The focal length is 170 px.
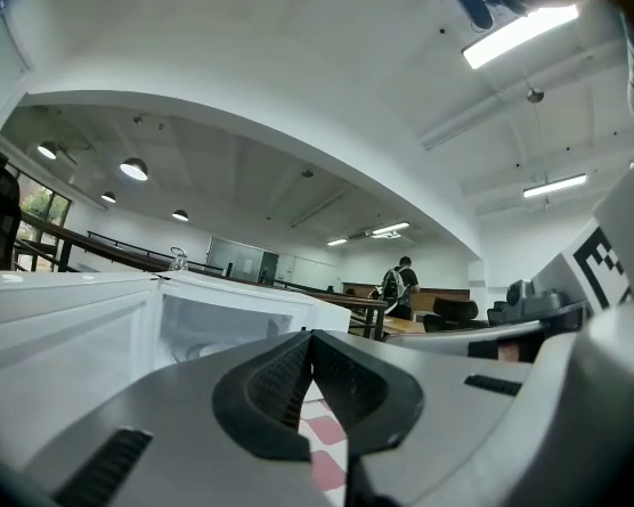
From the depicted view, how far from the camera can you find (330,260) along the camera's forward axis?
18.911 feet

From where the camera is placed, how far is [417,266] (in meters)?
4.655

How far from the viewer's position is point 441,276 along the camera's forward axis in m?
3.992

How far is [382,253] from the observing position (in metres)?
5.389

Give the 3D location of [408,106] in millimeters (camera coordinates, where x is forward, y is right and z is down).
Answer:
(1782, 1314, -2023)

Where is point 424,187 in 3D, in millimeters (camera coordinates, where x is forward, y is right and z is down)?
(2092, 1505, -898)

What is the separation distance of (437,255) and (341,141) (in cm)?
426.0

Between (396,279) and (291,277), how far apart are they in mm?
3544

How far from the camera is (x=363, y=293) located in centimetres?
532.6

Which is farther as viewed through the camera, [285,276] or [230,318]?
[285,276]

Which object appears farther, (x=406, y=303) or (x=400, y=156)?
(x=406, y=303)

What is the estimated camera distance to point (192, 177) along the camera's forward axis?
3563 millimetres

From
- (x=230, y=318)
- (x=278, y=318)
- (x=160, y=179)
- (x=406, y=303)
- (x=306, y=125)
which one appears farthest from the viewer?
(x=160, y=179)

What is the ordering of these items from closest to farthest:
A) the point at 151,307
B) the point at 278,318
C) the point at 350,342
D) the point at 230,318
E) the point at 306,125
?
the point at 350,342
the point at 151,307
the point at 278,318
the point at 230,318
the point at 306,125

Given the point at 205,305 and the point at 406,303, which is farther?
the point at 406,303

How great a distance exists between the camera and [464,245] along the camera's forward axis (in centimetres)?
263.2

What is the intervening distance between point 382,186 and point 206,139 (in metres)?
3.191

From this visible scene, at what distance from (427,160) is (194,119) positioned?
9.944ft

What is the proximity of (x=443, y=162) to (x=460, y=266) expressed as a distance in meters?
2.609

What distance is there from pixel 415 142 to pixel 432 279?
3.532 metres

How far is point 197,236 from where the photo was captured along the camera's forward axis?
4.475 m

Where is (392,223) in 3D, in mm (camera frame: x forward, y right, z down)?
(4319, 2003, -765)

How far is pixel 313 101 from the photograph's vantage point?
135.1 centimetres
